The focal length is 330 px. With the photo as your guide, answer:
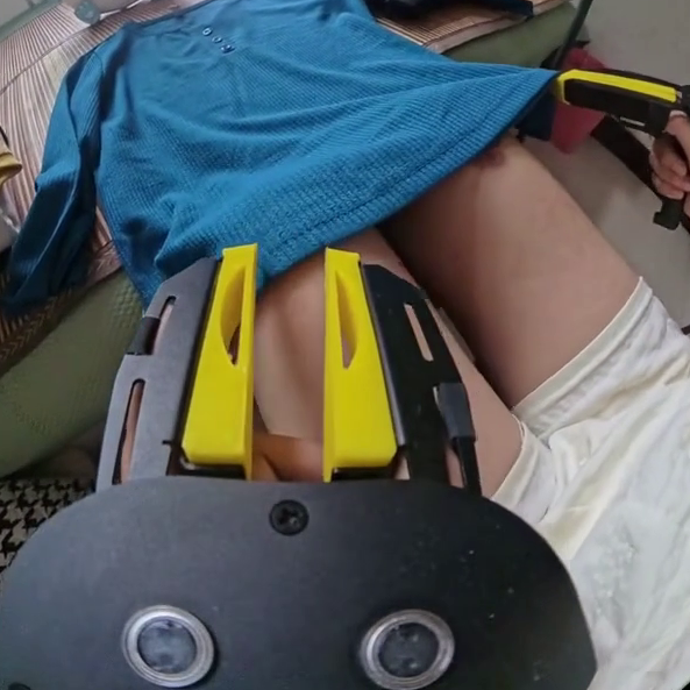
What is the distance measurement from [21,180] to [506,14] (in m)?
1.047

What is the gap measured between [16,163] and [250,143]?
31.2 centimetres

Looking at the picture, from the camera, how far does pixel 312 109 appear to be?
331 mm

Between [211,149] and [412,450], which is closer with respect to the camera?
[412,450]

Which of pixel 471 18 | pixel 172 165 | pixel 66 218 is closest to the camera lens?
pixel 66 218

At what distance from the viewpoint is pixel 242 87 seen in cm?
34.0

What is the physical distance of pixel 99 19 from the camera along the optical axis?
378mm

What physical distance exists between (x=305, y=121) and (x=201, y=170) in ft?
0.454

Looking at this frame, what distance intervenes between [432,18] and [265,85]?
401 mm

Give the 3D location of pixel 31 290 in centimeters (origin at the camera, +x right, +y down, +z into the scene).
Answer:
(-31.2, -3.6, 23.0)

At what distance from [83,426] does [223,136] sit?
407 millimetres

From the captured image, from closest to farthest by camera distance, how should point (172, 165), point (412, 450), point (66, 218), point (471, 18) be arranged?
point (412, 450)
point (66, 218)
point (172, 165)
point (471, 18)

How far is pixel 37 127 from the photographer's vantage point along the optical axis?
29.8 cm

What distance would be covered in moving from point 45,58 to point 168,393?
3.226 feet

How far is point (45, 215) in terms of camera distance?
22.6 centimetres

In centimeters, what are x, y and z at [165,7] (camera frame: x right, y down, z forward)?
(-40.1, -77.2, 40.7)

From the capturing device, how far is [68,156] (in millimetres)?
260

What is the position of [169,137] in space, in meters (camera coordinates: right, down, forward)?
(-0.215, -0.249, 0.309)

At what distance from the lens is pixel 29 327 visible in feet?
0.873

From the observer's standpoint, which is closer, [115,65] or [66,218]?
[66,218]

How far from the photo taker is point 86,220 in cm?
27.1

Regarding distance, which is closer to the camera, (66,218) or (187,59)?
(66,218)

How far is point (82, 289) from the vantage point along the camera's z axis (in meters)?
0.275
